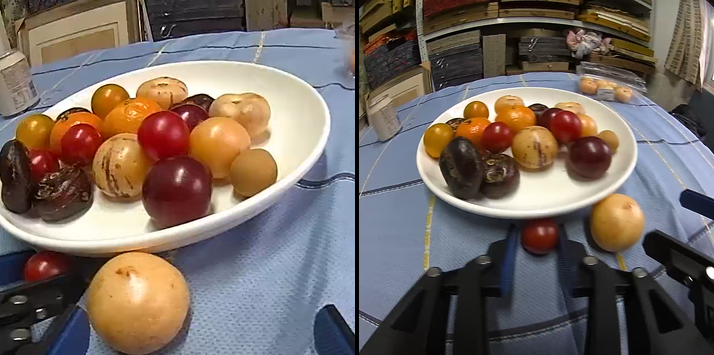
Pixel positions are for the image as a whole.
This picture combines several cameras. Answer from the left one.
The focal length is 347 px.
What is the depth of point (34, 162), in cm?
23.4
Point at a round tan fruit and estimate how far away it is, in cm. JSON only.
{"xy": [138, 302], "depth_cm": 13.3}
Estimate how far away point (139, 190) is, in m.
0.214
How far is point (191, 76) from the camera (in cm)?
33.0
